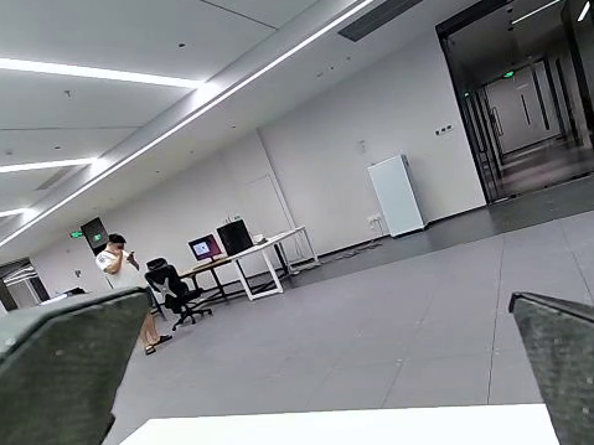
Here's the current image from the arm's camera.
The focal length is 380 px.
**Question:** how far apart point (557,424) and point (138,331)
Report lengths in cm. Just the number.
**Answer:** 9.4

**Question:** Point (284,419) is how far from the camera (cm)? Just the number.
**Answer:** 51.2

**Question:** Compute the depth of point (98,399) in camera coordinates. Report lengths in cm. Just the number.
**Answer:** 7.4

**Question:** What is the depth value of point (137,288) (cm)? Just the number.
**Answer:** 9.0

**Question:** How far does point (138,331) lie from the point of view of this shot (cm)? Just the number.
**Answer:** 8.9

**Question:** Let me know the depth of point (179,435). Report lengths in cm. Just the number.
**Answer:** 59.8

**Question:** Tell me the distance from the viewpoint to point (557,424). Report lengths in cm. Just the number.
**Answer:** 6.9

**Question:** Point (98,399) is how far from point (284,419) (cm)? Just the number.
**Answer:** 50.4

